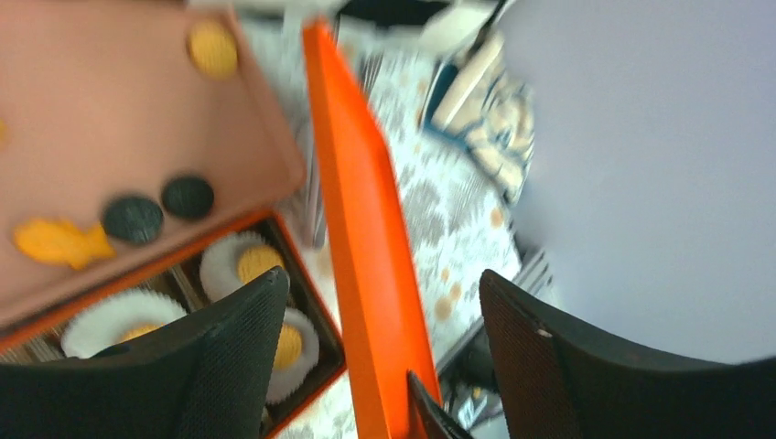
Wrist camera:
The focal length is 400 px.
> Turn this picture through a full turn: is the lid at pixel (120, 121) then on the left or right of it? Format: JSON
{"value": "left"}
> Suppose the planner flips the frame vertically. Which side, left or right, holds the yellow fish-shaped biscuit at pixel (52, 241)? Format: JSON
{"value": "left"}
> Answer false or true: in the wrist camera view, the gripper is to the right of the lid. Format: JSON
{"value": "true"}
